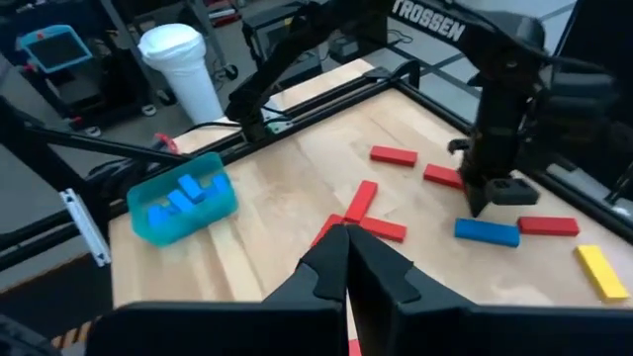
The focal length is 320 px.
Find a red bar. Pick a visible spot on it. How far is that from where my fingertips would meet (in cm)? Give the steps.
Where the fingertips would meet: pixel (349, 234), depth ≈ 10.9 cm
Red bar: pixel (392, 231), depth ≈ 51.6 cm
Ahead = object depth - fingertip depth = 51.6 - 10.9 = 40.7 cm
Right of the fingertips ≈ 10.9 cm
Down from the fingertips ≈ 6.6 cm
Straight-line distance = sqrt(ahead^2 + right^2 + down^2) = sqrt(40.7^2 + 10.9^2 + 6.6^2) = 42.6 cm
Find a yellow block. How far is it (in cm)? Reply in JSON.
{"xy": [600, 273], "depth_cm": 42.0}
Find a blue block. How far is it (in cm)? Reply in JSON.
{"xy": [482, 231], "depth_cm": 49.0}
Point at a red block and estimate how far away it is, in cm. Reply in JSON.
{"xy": [559, 226], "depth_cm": 47.4}
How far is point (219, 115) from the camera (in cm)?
240.5
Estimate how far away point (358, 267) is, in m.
0.084
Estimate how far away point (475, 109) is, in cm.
197.7
